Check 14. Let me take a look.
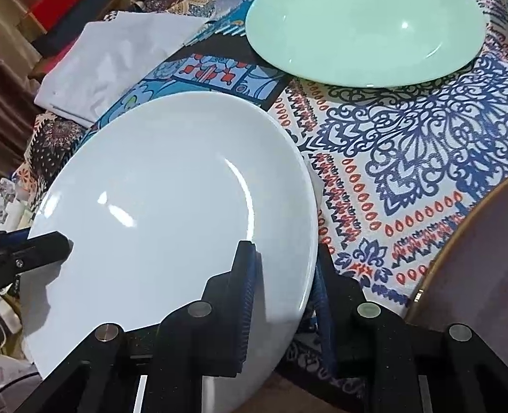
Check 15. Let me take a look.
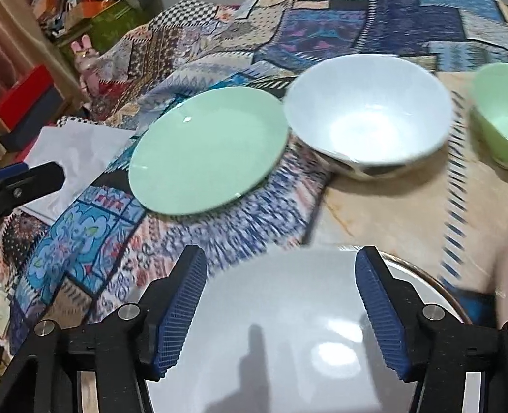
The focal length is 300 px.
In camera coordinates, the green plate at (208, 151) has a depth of 12.9 inches.
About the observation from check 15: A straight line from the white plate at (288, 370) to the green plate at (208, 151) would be 9.4 inches long.
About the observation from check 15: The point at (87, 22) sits 44.4 inches from the camera.
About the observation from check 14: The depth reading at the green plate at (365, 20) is 7.4 inches.
